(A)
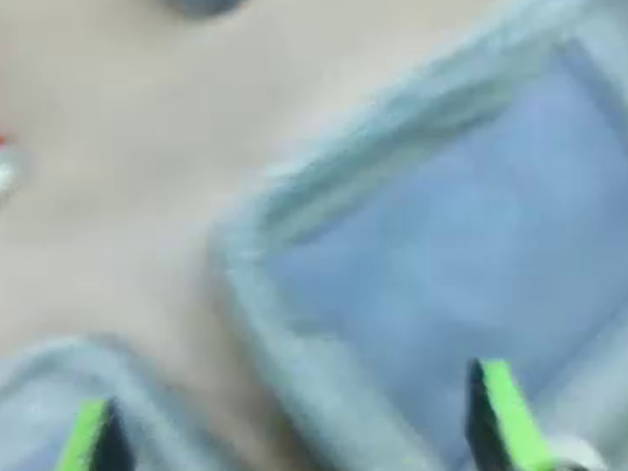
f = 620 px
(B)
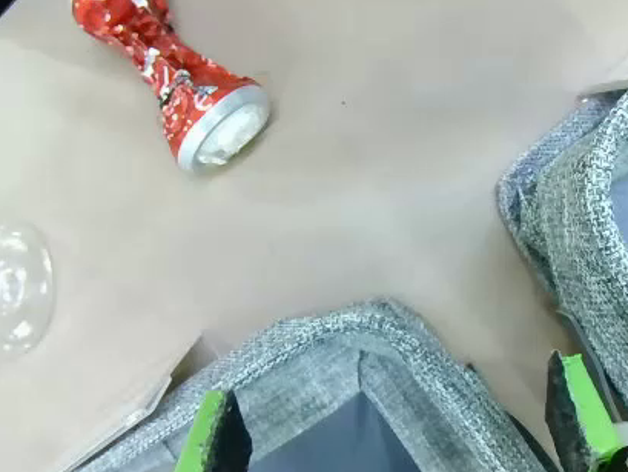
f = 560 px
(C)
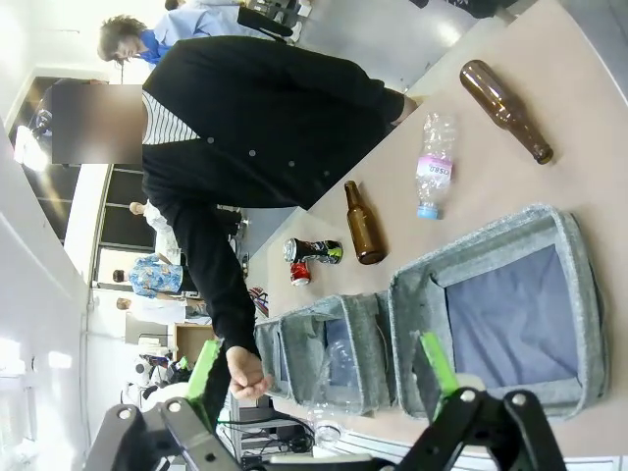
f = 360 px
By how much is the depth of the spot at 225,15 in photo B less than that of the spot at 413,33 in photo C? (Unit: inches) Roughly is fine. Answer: 60 inches
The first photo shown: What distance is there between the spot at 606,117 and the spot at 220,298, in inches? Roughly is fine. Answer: 10 inches
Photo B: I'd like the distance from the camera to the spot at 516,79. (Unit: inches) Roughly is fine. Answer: 9 inches
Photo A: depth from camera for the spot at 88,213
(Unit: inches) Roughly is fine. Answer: 12 inches
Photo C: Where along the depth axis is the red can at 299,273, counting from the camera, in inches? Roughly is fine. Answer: 38 inches
